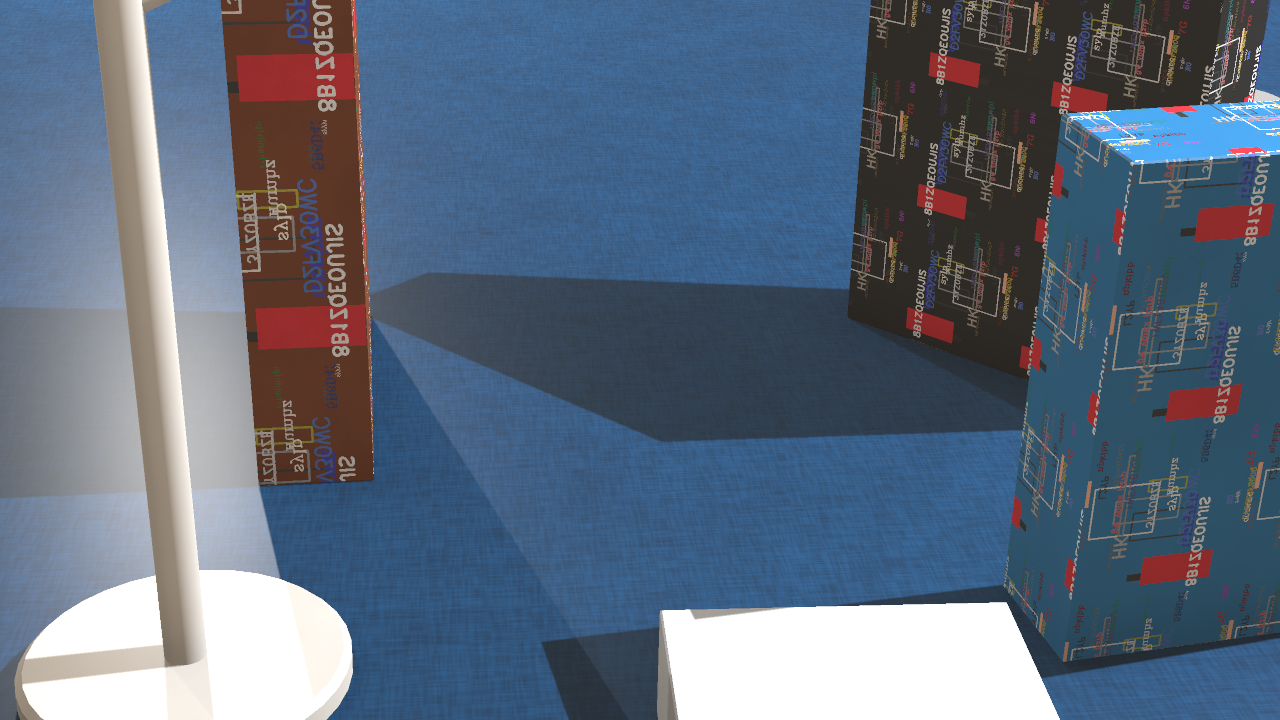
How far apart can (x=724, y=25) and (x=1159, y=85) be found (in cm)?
77.8

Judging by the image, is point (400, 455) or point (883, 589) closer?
point (883, 589)

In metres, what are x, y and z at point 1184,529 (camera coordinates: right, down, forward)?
(0.219, 0.068, 0.745)

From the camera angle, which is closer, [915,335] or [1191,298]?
[1191,298]

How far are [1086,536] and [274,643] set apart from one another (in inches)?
12.78

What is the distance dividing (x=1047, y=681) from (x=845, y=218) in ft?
1.691

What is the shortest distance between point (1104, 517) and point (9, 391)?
0.562 m

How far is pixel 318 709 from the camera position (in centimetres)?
70.3

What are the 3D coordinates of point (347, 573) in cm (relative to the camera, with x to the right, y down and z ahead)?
(-12.8, 9.3, 81.0)

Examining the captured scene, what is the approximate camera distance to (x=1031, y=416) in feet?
2.517

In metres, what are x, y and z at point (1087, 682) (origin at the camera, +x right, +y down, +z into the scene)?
(0.180, 0.130, 0.747)

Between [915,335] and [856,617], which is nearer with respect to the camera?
[856,617]

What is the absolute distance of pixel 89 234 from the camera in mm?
1160

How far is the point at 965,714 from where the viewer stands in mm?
647

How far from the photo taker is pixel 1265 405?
728 mm

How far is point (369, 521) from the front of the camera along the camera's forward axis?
85.0 centimetres

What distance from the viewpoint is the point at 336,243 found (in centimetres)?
83.0

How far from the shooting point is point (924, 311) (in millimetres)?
1029

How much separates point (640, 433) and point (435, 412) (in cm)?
10.7

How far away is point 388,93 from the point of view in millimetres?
1435

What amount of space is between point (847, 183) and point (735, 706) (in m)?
0.678

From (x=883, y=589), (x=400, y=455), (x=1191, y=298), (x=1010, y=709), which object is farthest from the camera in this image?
(x=400, y=455)

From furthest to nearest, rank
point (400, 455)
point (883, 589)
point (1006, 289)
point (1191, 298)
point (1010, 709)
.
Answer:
point (1006, 289) → point (400, 455) → point (883, 589) → point (1191, 298) → point (1010, 709)
